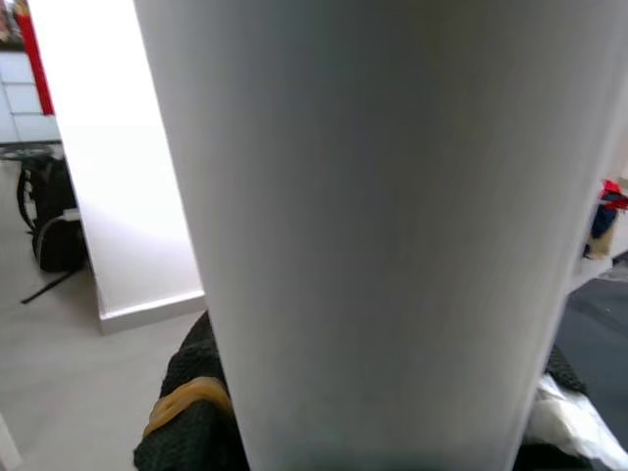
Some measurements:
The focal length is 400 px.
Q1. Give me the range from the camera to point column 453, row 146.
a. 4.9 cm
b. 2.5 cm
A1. a

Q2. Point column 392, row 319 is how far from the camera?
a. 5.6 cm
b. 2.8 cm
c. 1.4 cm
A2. a

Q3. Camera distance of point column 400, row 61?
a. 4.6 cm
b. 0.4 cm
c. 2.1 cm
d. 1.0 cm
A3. a

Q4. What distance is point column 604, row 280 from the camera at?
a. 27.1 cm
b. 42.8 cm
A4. b

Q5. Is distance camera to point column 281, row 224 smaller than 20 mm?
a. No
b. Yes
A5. a

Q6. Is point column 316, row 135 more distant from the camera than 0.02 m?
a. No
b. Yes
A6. b

